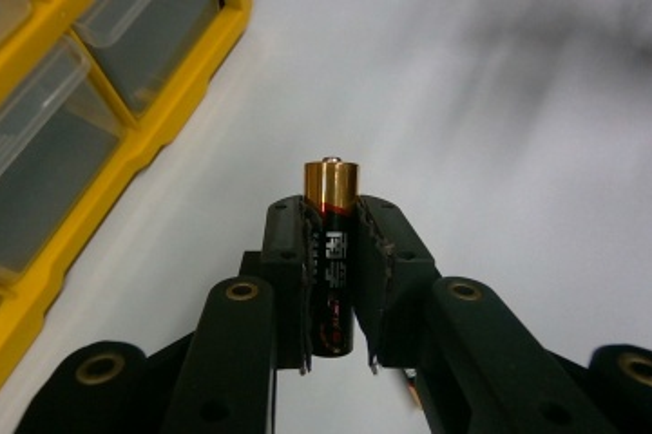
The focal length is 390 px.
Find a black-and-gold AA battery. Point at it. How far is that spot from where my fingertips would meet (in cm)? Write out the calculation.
Where the fingertips would meet: at (326, 243), depth ~ 11.4 cm
Black-and-gold AA battery: at (328, 174), depth ~ 8.7 cm
Forward = object depth - fingertip depth = 8.7 - 11.4 = -2.7 cm
Right of the fingertips ~ -0.2 cm
Down from the fingertips ~ -1.7 cm
Total distance = sqrt(forward**2 + right**2 + down**2) = sqrt((-2.7)**2 + (-0.2)**2 + (-1.7)**2) = 3.2 cm
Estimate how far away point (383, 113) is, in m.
0.283
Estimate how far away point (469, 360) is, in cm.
5.2
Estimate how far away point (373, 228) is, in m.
0.081
